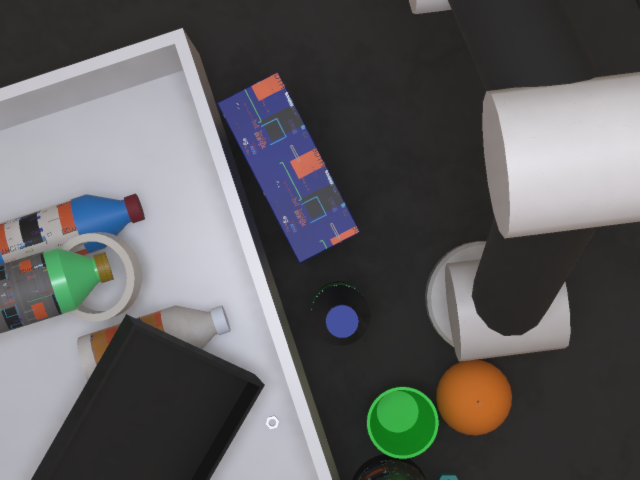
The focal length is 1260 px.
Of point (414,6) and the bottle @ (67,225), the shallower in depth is point (414,6).
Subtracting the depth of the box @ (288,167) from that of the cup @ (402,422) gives 0.2 m.
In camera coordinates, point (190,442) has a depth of 1.3 m.
